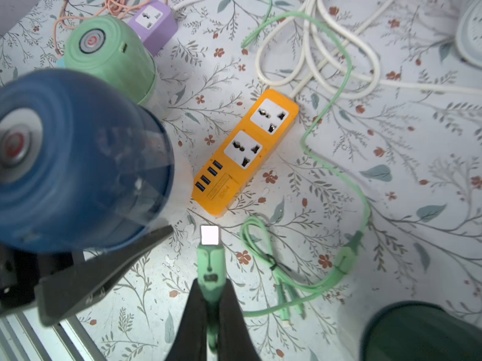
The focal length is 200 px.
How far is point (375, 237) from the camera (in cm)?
22.3
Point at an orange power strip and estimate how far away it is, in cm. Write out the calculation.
Pixel: (225, 174)
Edges: (201, 206), (286, 97)
Size in the image = √((286 - 201)² + (206 - 97)²) = 138 px
Physical size ≈ 15.9 cm
Depth = focal length × physical size / size in the image = 200 × 15.9 / 138 = 23.0 cm
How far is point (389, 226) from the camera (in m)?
0.224
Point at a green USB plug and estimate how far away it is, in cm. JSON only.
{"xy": [211, 249], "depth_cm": 8.0}
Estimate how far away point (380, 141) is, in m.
0.247
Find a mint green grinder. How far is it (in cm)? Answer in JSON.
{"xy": [106, 52], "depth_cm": 19.8}
